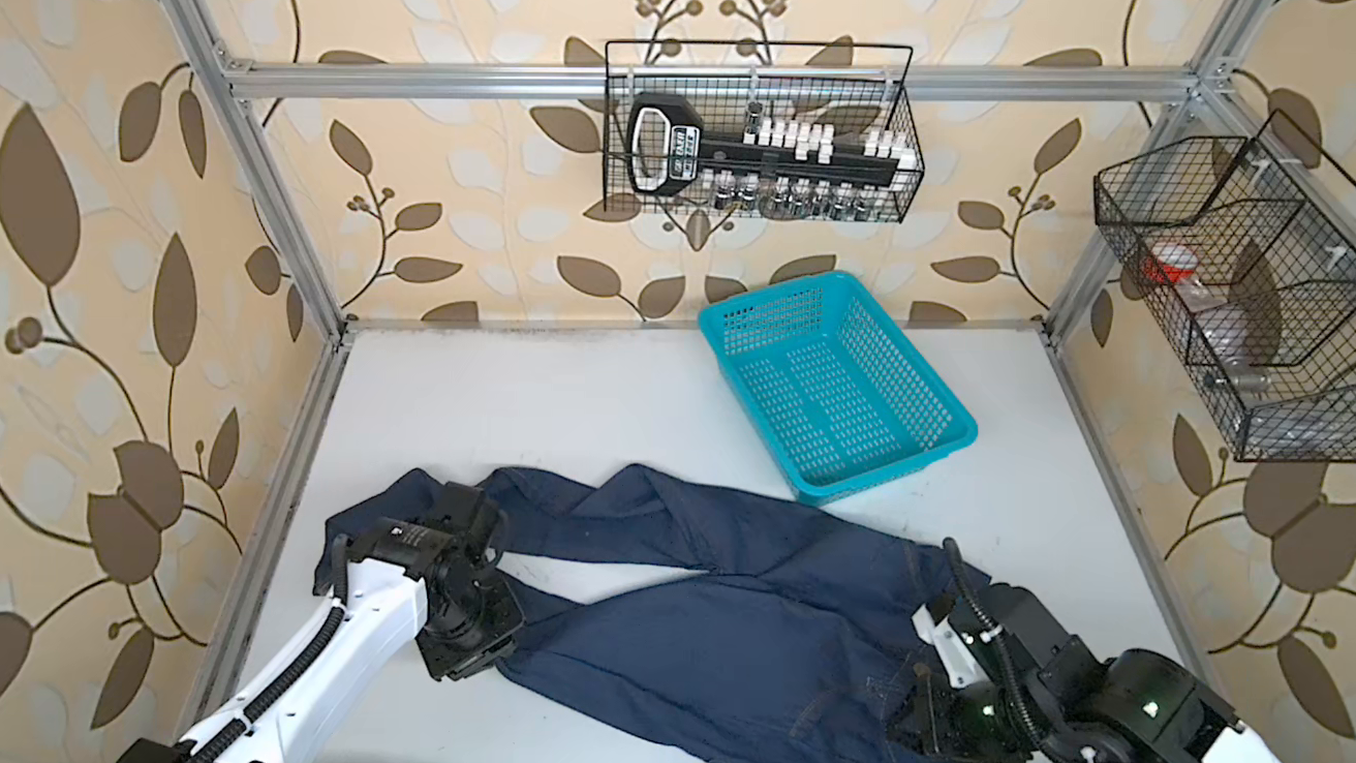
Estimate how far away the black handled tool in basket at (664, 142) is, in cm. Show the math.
Edge pixels: (664, 90), (664, 195)
Real size ≈ 11.8 cm
Apparent size = 195 − 90 = 105 px
Focal length ≈ 760 px
Depth = focal length × real size ÷ apparent size = 760 × 11.8 ÷ 105 = 85.4 cm
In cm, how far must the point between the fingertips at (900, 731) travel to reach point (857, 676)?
7.2
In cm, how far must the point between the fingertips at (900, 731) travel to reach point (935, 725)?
11.0
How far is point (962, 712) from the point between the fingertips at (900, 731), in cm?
11.5
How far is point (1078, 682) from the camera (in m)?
0.556
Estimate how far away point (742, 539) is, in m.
0.959
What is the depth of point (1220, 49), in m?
0.885
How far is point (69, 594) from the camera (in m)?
0.721
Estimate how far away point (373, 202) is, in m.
1.091
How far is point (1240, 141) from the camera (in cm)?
83.0
